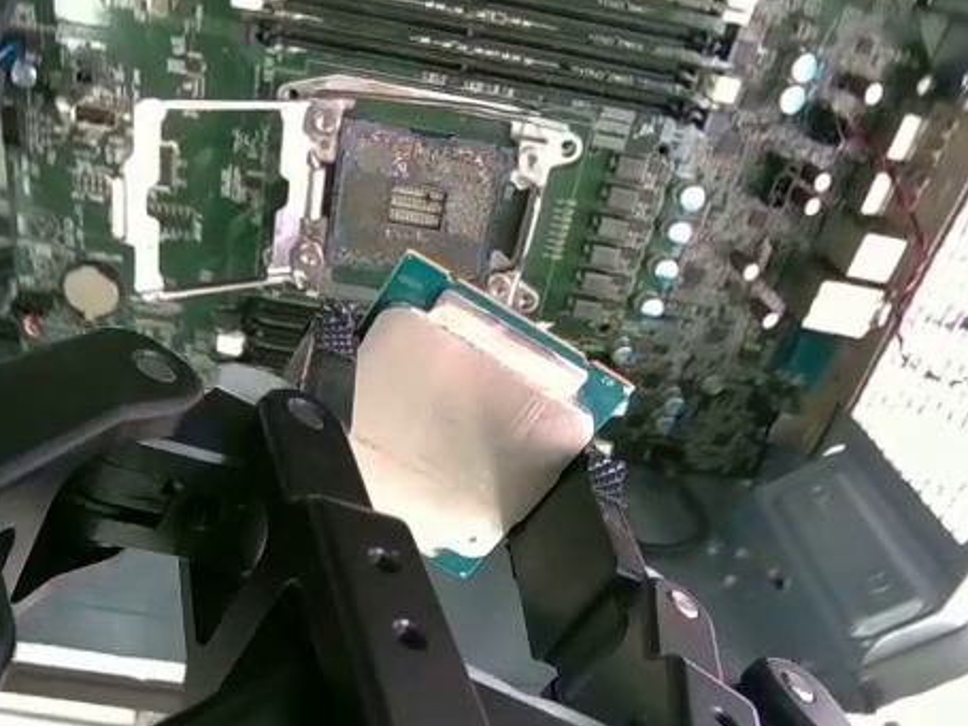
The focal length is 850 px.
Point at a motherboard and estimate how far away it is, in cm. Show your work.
Position in the image: (626, 152)
Edge pixels: (18, 225), (826, 225)
Size in the image = 826 - 18 = 808 px
Physical size ≈ 28.8 cm
Distance from the camera = focal length · physical size / size in the image = 850 · 28.8 / 808 = 30.3 cm
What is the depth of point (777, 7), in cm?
25.9
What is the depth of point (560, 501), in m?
0.150
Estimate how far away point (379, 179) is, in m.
0.289
